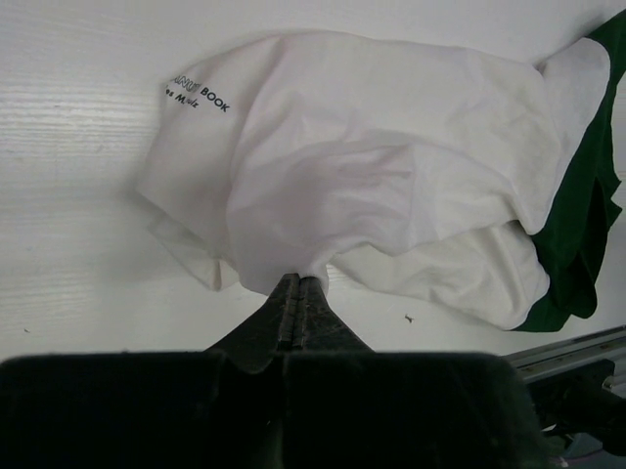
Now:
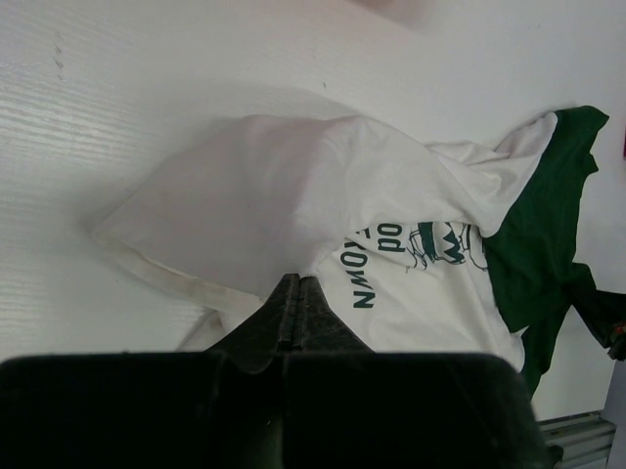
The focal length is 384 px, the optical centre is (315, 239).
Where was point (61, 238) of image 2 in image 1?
out of view
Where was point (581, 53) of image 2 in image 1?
out of view
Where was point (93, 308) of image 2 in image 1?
[10, 282]
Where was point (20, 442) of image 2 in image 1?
on the gripper
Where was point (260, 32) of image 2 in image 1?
out of view
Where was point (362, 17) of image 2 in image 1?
out of view
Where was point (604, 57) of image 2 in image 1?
out of view
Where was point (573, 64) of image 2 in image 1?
out of view
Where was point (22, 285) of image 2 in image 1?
out of view
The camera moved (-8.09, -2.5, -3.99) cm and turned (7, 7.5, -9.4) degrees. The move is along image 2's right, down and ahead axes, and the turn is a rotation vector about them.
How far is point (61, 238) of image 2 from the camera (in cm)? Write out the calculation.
Same point in image 1: out of view, so can't triangulate
Depth by eye: about 23.5 cm
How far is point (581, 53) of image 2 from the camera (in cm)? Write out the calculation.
Same point in image 1: out of view, so can't triangulate
Depth by eye: about 49.2 cm
